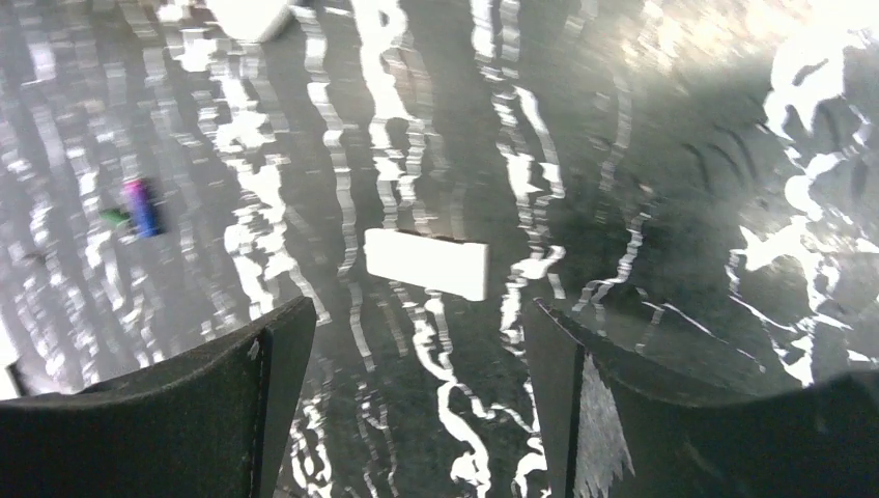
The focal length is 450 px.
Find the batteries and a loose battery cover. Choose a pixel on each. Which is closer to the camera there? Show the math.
Batteries: at (140, 208), depth ≈ 32.4 cm
Loose battery cover: at (426, 264), depth ≈ 21.6 cm
Compare the depths: 21.6 < 32.4
Closer: loose battery cover
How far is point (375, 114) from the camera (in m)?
0.20
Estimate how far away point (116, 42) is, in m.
0.29
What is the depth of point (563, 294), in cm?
18.6
